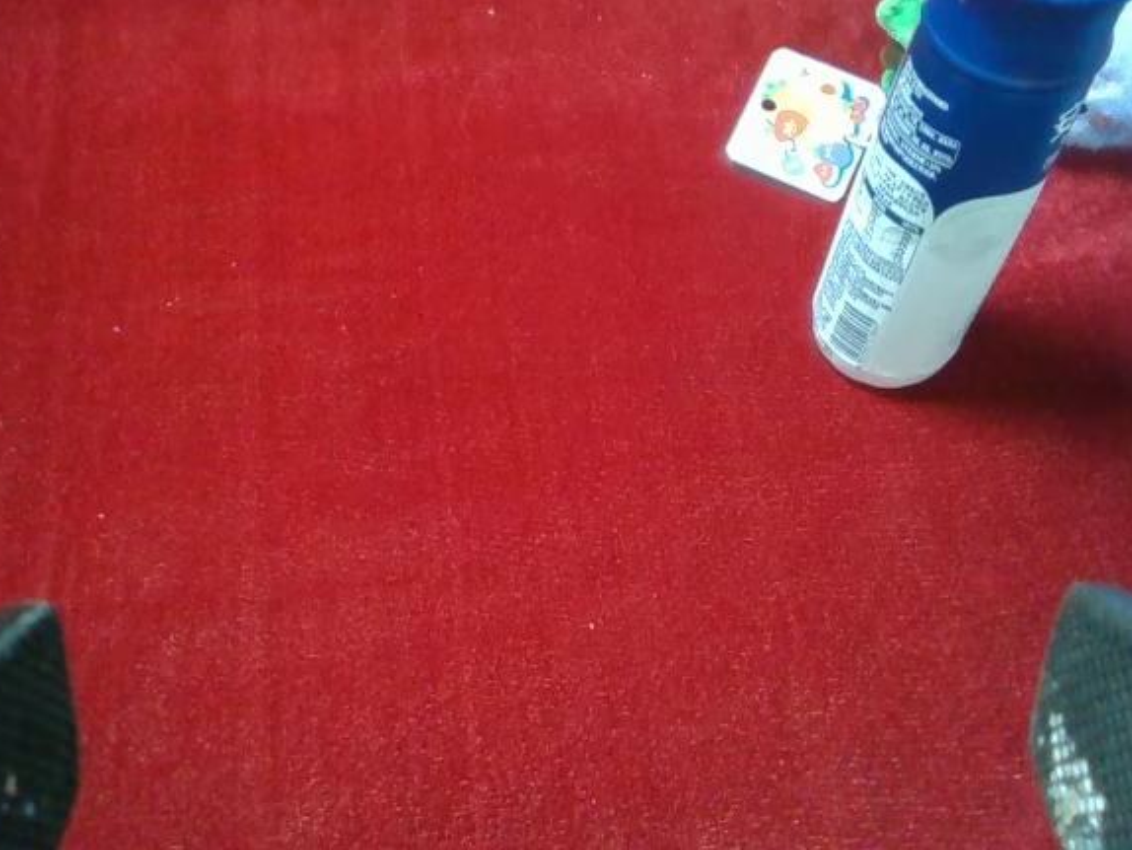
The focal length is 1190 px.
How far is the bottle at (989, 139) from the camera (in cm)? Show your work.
Actual size: about 4.6 cm
Opposite edges: (886, 103), (1052, 162)
Size in pixels = sqrt((1052 - 886)^2 + (162 - 103)^2) = 176 px
Depth = focal length * actual size / size in pixels = 1190 * 4.6 / 176 = 31.1 cm
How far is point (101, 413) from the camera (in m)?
0.416
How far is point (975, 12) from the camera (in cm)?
28.6
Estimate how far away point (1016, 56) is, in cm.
28.8
